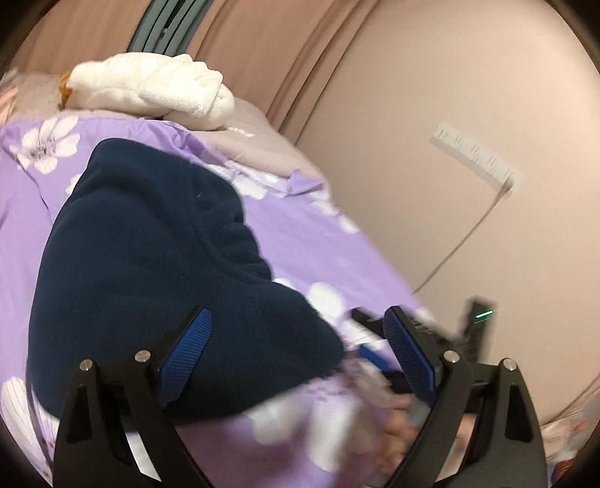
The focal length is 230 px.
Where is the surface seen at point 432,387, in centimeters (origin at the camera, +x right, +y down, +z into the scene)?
(4.8, 5.1, 6.3)

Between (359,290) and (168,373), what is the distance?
35.0 cm

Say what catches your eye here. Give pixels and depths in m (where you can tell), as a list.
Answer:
- navy fleece (150,262)
- white towel (150,90): 0.368 m

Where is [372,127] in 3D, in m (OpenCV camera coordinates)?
(0.348, -0.583, 0.975)

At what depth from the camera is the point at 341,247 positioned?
18.85 inches

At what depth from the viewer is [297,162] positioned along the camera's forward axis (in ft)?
2.20

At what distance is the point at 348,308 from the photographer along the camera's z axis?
0.33 m

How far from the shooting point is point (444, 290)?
719 millimetres

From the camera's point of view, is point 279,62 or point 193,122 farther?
point 279,62

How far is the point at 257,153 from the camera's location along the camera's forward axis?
0.57m

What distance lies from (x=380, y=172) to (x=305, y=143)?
59.2 cm

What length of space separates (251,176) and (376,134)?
2.409 ft

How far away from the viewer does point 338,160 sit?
3.712 feet

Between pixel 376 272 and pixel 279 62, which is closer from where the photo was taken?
pixel 376 272

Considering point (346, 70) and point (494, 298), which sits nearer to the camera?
point (494, 298)

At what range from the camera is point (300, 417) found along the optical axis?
0.566ft

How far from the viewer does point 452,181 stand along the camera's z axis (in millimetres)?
702

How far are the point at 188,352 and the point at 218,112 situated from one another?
60.6 centimetres
